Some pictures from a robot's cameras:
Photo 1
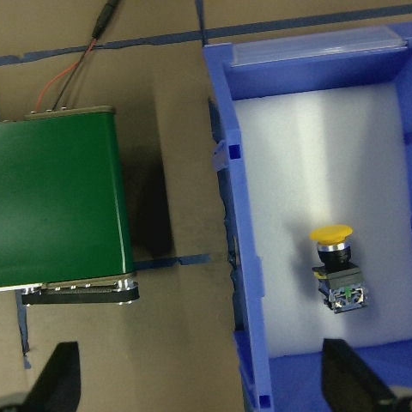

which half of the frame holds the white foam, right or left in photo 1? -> Right
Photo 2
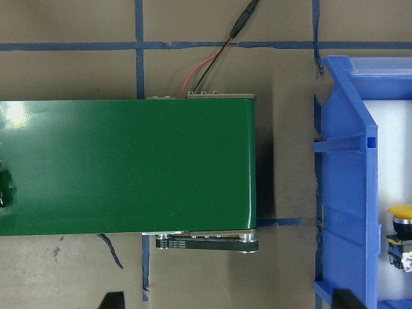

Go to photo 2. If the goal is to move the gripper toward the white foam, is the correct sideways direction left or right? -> Right
